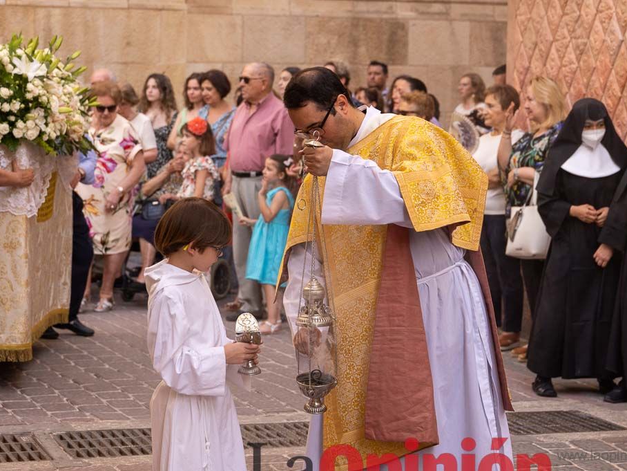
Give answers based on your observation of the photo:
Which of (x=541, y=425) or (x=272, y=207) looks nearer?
(x=541, y=425)

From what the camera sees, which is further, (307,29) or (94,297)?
(307,29)

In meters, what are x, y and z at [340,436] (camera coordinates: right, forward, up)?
(0.10, 4.74, -0.75)

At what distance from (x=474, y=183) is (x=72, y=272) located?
6.00 metres

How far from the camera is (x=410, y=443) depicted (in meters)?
4.63

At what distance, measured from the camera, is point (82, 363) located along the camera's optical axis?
30.3 feet

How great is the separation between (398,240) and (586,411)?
12.5ft

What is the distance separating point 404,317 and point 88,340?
597 cm

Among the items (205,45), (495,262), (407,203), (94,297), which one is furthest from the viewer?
(205,45)

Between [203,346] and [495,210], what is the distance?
586 cm

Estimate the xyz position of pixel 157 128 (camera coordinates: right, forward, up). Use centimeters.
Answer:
(-156, 1264, 106)

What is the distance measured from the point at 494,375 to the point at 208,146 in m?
7.12

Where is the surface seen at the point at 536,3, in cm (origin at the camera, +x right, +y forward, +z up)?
(190, 1080, 198)

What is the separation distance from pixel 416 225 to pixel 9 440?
3.57 m

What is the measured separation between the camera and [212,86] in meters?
12.1

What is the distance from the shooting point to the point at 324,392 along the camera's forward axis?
4.53m

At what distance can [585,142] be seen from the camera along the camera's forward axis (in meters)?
8.52

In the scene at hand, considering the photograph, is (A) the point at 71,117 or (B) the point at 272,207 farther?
(B) the point at 272,207

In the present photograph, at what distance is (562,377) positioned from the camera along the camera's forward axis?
27.8 feet

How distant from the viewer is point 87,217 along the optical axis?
11.5 m

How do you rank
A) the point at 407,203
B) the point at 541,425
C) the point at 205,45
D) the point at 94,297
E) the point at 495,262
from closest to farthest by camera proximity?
the point at 407,203
the point at 541,425
the point at 495,262
the point at 94,297
the point at 205,45

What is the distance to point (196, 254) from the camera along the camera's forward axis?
4.57 m

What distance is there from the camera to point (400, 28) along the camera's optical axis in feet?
55.1
